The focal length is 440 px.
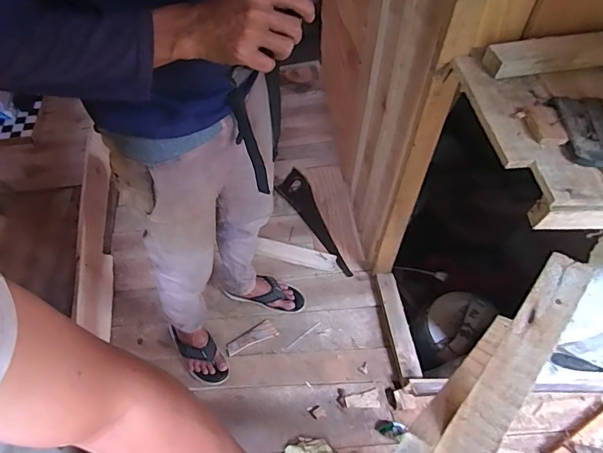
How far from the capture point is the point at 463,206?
66.80 inches

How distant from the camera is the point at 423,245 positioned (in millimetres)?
1805

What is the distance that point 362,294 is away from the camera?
4.825 ft

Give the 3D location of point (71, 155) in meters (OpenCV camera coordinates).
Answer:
(-1.055, -0.323, 1.907)

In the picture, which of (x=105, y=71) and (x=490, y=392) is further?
(x=490, y=392)

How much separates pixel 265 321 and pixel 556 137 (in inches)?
35.99

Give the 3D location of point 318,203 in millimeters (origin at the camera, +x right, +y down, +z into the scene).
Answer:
(50, -82, 1708)

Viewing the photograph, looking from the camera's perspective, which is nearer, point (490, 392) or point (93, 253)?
point (490, 392)

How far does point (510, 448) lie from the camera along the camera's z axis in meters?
1.23

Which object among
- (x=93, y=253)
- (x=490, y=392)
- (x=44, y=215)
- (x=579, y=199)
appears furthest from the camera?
(x=44, y=215)

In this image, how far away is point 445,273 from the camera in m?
1.71

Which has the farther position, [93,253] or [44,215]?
[44,215]

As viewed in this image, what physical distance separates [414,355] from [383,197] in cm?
45.5

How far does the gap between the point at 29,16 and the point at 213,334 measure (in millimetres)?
1075

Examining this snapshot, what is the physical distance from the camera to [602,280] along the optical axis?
1.05 metres

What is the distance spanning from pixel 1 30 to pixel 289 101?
5.551 feet

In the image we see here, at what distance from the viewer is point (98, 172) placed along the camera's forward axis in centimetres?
171.1

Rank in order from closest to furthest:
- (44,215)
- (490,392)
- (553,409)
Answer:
(490,392), (553,409), (44,215)

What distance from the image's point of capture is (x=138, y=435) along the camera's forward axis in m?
0.30

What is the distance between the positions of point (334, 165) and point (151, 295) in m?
0.87

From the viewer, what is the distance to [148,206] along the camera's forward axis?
71.0cm

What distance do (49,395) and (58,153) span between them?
1.99 m

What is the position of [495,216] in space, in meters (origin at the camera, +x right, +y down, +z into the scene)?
(0.632, -0.030, 1.617)
